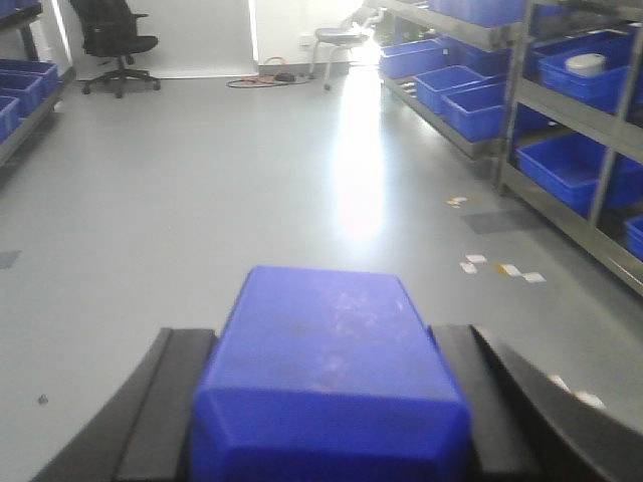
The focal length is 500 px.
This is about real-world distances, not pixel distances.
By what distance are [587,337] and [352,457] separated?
1725mm

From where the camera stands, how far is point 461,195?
7.982 feet

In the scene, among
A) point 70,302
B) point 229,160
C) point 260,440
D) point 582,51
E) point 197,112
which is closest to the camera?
point 260,440

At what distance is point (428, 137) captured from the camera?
3.159m

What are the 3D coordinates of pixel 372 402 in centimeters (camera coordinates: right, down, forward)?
(0.8, 2.7, 7.5)

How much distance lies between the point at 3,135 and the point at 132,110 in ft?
4.419

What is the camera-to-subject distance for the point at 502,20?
7.435 feet

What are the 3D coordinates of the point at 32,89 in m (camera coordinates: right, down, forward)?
(-1.695, -0.781, 2.928)

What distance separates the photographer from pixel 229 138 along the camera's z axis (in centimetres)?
319.9

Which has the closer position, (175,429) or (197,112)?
(175,429)

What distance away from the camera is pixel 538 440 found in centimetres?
7.6

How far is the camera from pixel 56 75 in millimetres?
3417

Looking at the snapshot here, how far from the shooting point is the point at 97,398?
1377mm

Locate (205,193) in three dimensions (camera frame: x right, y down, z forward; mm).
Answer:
(-588, -151, 2502)

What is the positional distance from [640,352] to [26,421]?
5.715ft

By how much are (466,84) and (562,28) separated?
2.081 ft

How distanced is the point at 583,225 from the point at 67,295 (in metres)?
1.889

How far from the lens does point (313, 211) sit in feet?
7.604

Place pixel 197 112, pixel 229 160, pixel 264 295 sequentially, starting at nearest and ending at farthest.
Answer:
pixel 264 295 → pixel 229 160 → pixel 197 112

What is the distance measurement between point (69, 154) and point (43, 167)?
0.704 feet

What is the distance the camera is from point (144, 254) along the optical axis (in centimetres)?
201.1

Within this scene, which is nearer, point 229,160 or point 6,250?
point 6,250

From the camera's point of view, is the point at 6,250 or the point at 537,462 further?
the point at 6,250
